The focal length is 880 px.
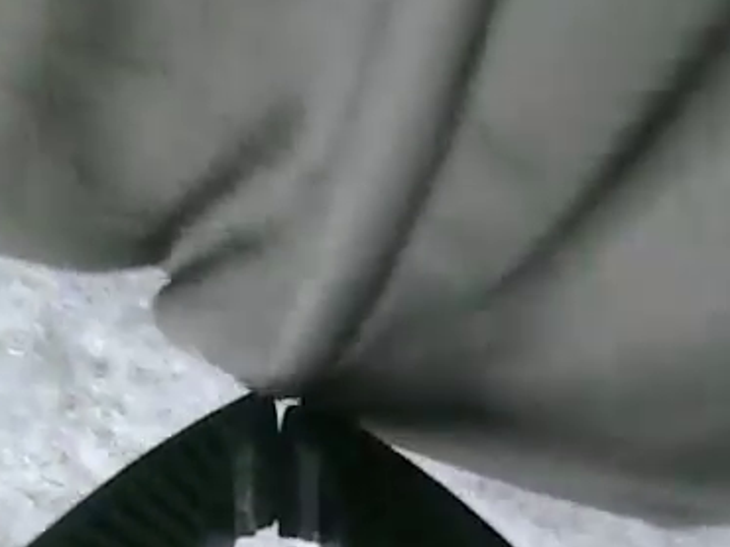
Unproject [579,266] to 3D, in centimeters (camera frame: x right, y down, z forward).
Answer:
(2.4, -0.1, 10.1)

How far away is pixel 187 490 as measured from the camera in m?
0.108

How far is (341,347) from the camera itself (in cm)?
11.7

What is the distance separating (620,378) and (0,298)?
0.304 feet

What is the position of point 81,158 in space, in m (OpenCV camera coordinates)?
(-0.034, -0.014, 0.106)

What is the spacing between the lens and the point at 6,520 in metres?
0.187

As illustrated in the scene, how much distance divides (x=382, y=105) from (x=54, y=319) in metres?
0.071

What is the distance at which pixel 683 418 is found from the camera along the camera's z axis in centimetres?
11.3

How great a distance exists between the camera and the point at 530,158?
0.099m

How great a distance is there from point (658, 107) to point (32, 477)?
0.448 feet

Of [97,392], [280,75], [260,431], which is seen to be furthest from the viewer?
[97,392]

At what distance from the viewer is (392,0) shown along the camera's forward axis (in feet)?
0.296

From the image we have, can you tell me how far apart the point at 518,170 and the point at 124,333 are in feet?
0.225

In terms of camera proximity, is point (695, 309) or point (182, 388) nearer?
point (695, 309)

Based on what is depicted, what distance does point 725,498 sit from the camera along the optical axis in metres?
0.123

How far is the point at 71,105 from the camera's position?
0.102m

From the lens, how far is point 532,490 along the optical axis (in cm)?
12.9

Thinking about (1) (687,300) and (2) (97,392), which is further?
(2) (97,392)

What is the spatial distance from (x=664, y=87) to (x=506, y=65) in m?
0.016

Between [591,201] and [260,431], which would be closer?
[591,201]

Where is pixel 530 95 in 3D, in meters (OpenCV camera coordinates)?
(0.017, -0.019, 0.094)

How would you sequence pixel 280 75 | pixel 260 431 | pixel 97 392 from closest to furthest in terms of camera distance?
pixel 280 75 → pixel 260 431 → pixel 97 392

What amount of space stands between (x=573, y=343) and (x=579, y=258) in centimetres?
1.2
